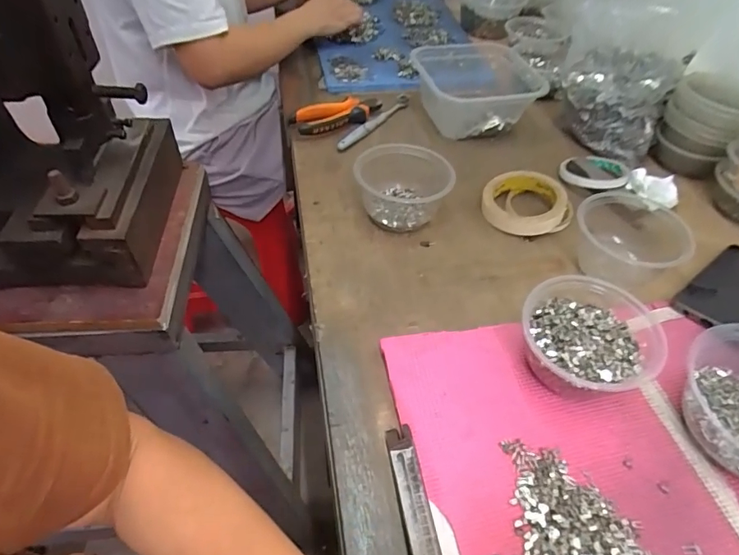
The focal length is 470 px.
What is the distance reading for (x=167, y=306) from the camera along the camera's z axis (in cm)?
53.0

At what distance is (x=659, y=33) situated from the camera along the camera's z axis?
636 mm

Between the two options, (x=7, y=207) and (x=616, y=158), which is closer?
(x=7, y=207)

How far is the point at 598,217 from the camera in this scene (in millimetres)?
576

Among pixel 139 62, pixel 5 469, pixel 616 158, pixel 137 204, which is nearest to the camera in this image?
pixel 5 469

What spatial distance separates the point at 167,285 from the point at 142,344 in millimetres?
73

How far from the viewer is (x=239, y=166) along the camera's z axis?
3.018 feet

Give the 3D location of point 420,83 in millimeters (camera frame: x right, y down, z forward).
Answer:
(89, -335, 811)

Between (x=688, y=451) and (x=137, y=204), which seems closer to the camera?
(x=688, y=451)

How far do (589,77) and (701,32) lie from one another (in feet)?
0.501

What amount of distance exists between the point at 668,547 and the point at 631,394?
12.0 centimetres

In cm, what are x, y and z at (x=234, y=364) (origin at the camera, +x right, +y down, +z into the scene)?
(-35.5, 22.7, 123.4)

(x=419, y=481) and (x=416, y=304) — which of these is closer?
(x=419, y=481)

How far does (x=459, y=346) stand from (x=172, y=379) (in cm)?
37.5

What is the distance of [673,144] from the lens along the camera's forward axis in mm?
649

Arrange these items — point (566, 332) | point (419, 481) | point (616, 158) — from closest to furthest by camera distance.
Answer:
point (419, 481)
point (566, 332)
point (616, 158)

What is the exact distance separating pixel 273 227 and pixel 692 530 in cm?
117.7

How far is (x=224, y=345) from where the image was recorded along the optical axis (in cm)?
108.8

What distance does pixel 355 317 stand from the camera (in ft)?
1.567

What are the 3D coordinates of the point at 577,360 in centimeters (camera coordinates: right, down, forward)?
(17.0, 6.8, 38.5)

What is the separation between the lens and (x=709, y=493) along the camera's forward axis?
0.361m

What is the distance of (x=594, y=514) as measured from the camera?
0.339 meters

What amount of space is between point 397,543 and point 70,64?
50.4cm
